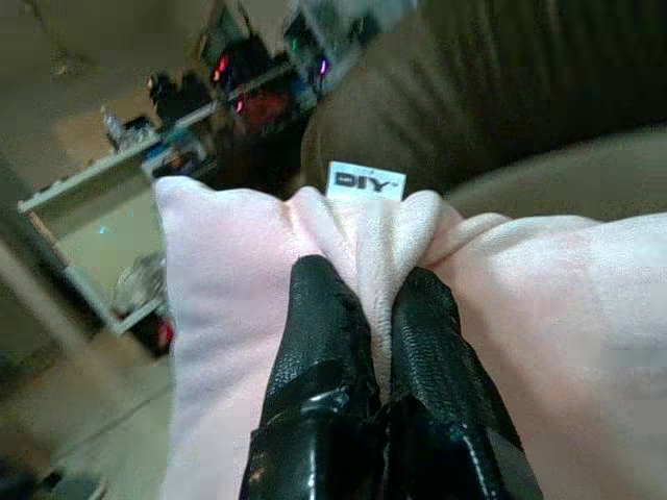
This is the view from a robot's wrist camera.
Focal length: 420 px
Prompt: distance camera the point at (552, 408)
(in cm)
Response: It's about 9.4 centimetres away.

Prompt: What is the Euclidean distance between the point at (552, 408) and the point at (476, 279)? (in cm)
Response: Just about 3.4 centimetres.

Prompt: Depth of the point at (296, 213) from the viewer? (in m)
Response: I'd estimate 0.121 metres.

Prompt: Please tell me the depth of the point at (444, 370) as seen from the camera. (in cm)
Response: Around 6.3 centimetres.

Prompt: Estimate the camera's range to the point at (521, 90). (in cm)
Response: 64.9 centimetres.

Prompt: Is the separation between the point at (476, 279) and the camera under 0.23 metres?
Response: Yep

